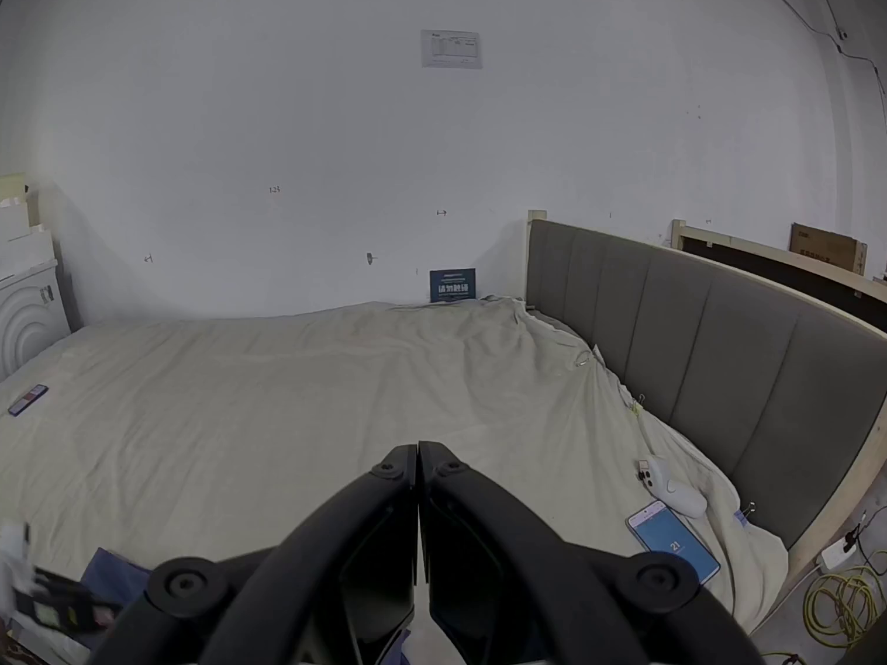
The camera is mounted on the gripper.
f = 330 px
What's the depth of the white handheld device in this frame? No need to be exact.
0.32 metres

